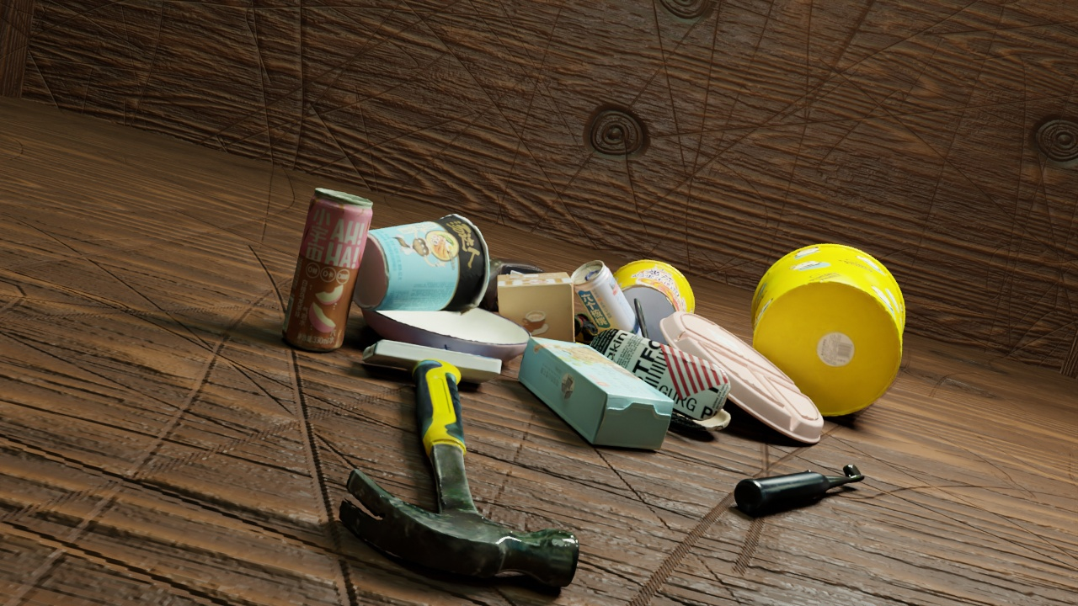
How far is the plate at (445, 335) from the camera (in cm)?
85.6
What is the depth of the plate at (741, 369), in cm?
92.4
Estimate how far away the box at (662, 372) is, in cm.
82.1
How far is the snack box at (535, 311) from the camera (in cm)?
98.3
